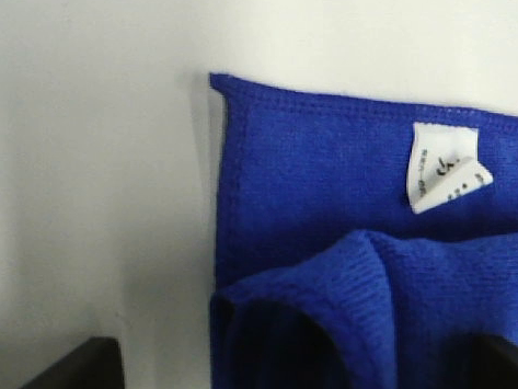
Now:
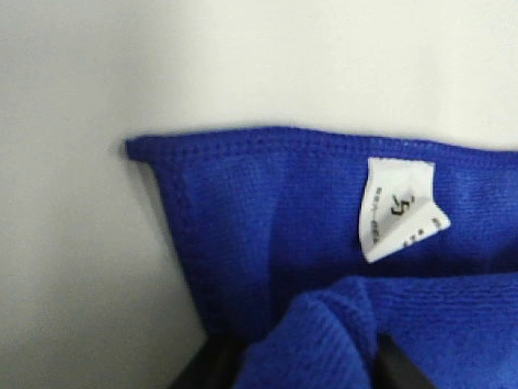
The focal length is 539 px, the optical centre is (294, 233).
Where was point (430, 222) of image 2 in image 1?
[474, 177]
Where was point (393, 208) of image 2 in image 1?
[439, 169]
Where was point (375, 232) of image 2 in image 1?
[422, 190]
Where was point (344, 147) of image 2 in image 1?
[390, 113]
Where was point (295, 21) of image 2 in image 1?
[342, 5]
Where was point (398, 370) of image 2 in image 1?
on the gripper
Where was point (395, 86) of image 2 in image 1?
[437, 60]
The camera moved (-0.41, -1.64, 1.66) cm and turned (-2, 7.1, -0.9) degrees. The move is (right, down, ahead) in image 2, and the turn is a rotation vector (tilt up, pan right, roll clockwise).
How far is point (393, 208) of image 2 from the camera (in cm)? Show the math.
Match in image 1: (439, 169)
Lens distortion: small
Corrected for the turn = (439, 169) rotated by (2, -7.1, 0.9) degrees = (371, 153)
Parallax in y = 153 - 208 = -55 px
Pixels from centre = 153 - 233 = -80 px
Depth = (focal length * move down - pixels from centre * move ahead) / parallax = (539 * (-1.64) - (-80) * 1.66) / (-55) = (-883.96 - (-132.8)) / (-55) = -751.16 / (-55) = 13.7 cm
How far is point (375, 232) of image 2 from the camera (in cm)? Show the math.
Match in image 1: (422, 190)
Lens distortion: small
Corrected for the turn = (422, 190) rotated by (2, -7.1, 0.9) degrees = (354, 174)
Parallax in y = 174 - 232 = -58 px
Pixels from centre = 174 - 233 = -59 px
Depth = (focal length * move down - pixels from centre * move ahead) / parallax = (539 * (-1.64) - (-59) * 1.66) / (-58) = (-883.96 - (-97.94)) / (-58) = -786.02 / (-58) = 13.6 cm
